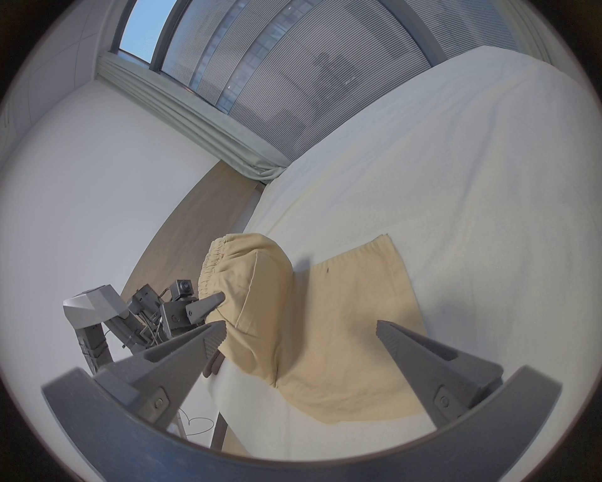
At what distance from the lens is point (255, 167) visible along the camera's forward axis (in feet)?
4.018

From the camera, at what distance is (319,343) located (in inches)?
9.69

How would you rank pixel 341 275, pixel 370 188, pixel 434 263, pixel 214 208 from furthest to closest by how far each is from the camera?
pixel 214 208 → pixel 370 188 → pixel 341 275 → pixel 434 263

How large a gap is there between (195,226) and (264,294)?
986mm

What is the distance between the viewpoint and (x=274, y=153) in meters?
1.187

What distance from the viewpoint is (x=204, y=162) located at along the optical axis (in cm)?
113.5

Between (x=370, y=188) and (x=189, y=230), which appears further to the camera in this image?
(x=189, y=230)

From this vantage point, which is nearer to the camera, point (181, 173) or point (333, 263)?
point (333, 263)

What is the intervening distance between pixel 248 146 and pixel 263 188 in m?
0.398

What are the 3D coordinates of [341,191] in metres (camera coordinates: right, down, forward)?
(0.115, -0.140, 0.438)

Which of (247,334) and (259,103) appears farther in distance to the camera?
(259,103)

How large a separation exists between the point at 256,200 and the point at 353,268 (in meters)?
1.205

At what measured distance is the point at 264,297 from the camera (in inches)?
8.81

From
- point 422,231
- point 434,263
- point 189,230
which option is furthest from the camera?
point 189,230

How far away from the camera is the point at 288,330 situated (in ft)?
0.990

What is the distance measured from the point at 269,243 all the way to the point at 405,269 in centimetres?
21.2

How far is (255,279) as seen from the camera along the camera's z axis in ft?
0.709

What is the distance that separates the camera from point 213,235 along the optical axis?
3.326 ft

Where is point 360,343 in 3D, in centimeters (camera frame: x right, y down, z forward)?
(8.4, 14.2, 19.6)

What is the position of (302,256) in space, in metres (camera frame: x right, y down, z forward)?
(0.006, 0.039, 0.417)

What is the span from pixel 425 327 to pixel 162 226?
122.6cm

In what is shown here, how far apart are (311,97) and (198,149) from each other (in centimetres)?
99.1

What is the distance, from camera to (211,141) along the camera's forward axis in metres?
1.056
